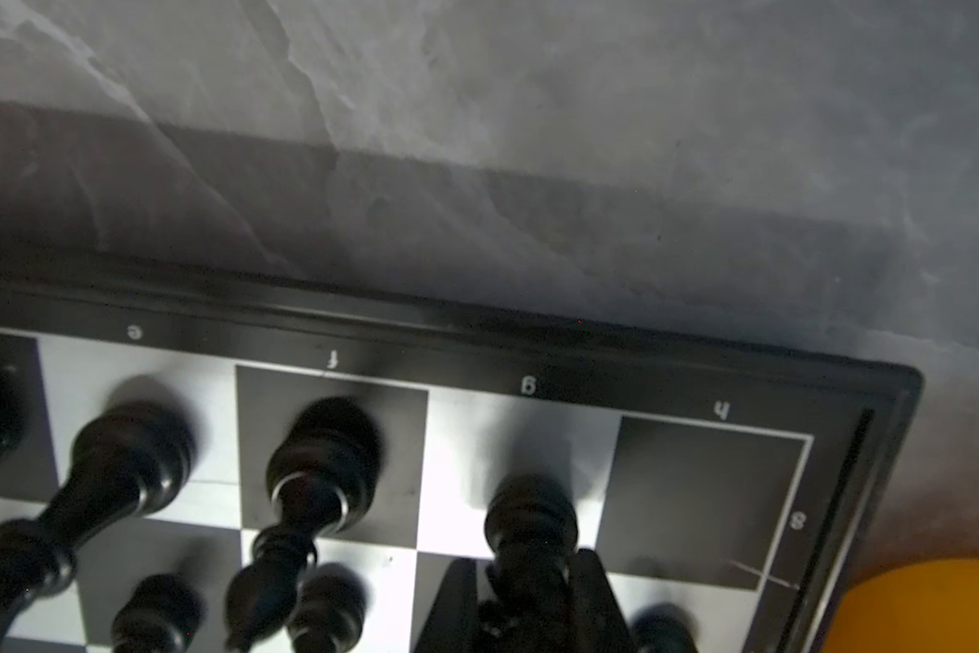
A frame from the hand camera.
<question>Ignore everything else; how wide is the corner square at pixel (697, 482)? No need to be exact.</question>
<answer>3 cm</answer>
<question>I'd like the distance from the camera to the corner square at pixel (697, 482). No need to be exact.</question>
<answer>10 cm</answer>
